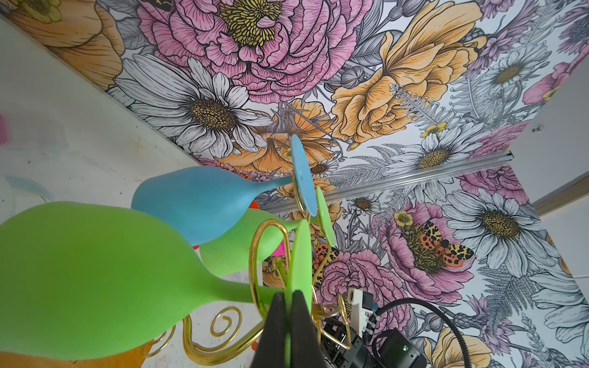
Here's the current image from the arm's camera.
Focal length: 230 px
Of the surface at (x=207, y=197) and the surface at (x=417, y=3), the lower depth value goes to the surface at (x=207, y=197).
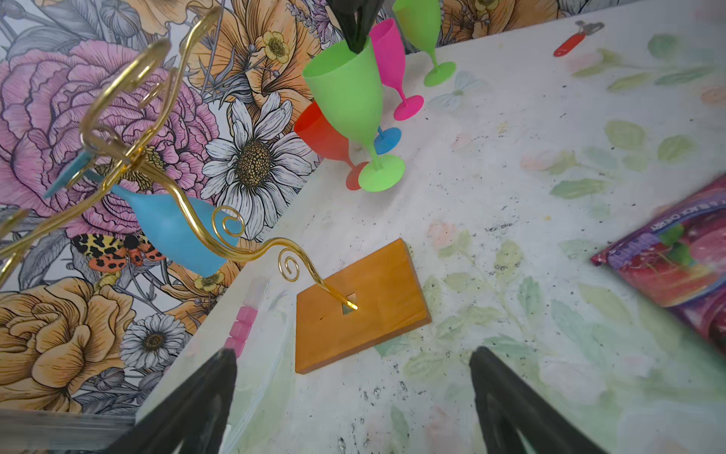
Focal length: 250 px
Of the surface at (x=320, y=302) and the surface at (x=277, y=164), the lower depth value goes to the surface at (x=320, y=302).
